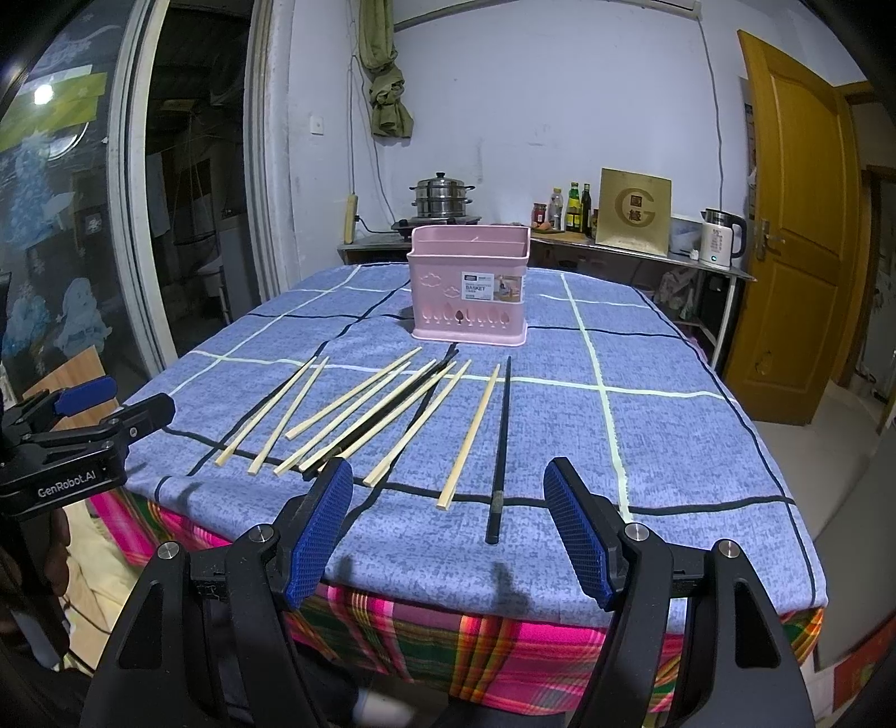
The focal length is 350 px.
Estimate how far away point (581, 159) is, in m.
1.372
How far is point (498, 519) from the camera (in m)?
0.200
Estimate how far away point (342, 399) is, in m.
0.323
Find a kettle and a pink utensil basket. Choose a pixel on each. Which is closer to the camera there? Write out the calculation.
Kettle: pixel (717, 243), depth ≈ 95.9 cm
Pink utensil basket: pixel (468, 271), depth ≈ 39.1 cm
Compare the depths: 39.1 < 95.9
Closer: pink utensil basket
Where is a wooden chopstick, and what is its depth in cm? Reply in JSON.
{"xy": [278, 430], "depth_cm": 27.8}
